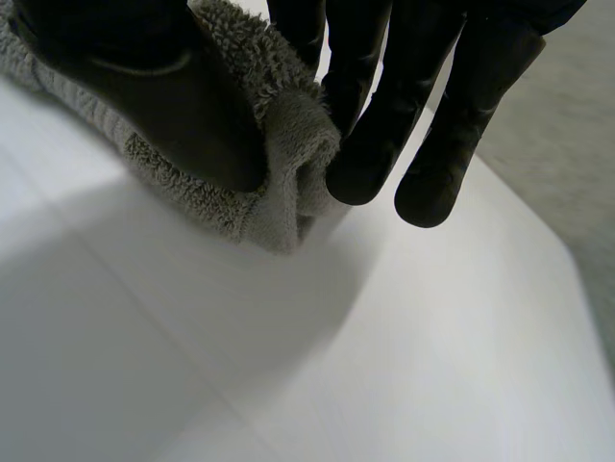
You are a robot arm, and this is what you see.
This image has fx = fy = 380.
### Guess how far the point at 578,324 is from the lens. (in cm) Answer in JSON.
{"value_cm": 35.2}

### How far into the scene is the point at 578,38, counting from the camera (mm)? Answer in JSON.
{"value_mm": 457}

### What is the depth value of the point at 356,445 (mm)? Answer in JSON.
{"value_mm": 125}

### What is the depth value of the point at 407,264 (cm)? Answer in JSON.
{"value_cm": 20.3}

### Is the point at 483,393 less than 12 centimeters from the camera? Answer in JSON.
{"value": false}

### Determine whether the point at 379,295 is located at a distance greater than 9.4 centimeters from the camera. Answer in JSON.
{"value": true}

